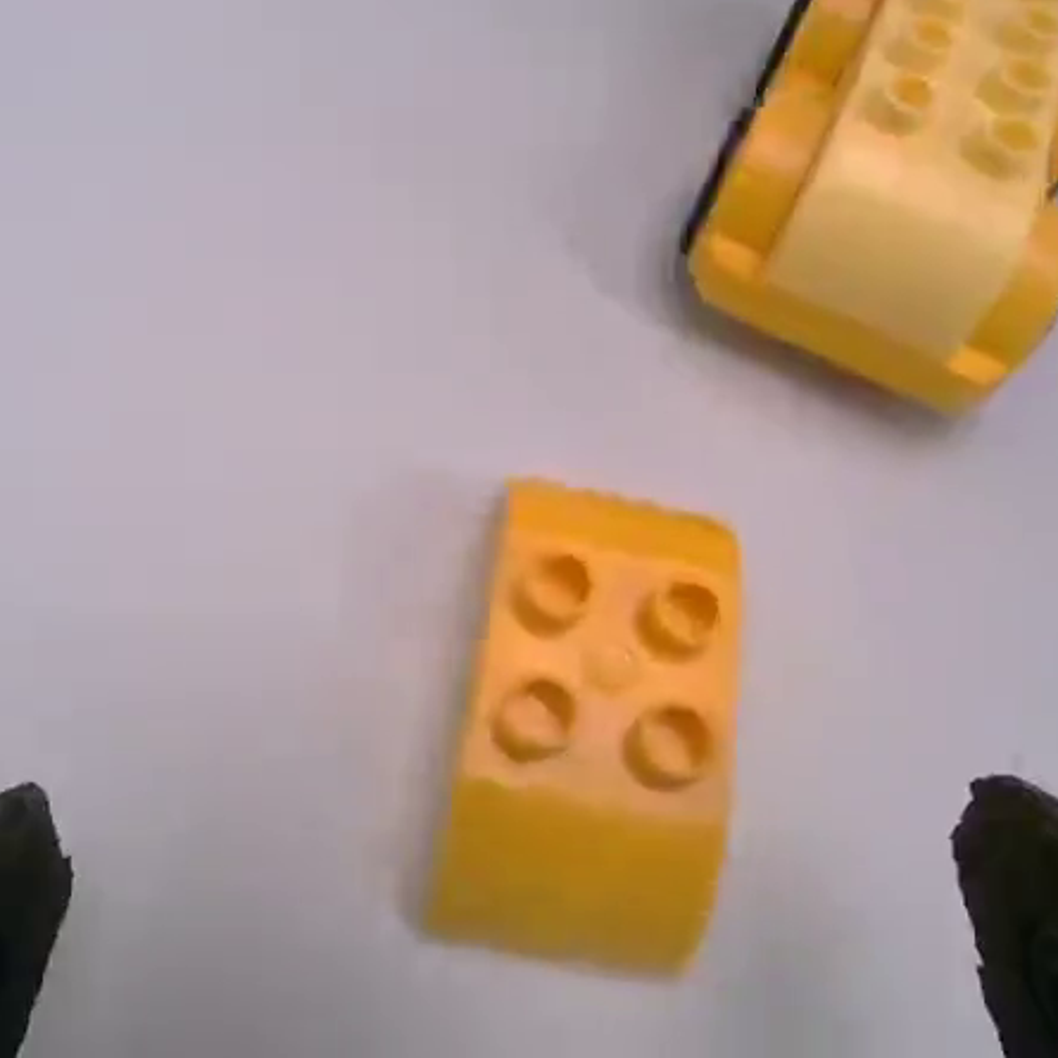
(1) Does the yellow block at (581, 838) surpass 0.02 metres in width?
Solution: Yes.
(2) How long is the yellow block at (581, 838) please? Tell me briefly.
Solution: I'd guess 0.06 metres.
(3) what depth is the yellow block at (581, 838) at
Tell me briefly.
Solution: That's 0.11 metres.
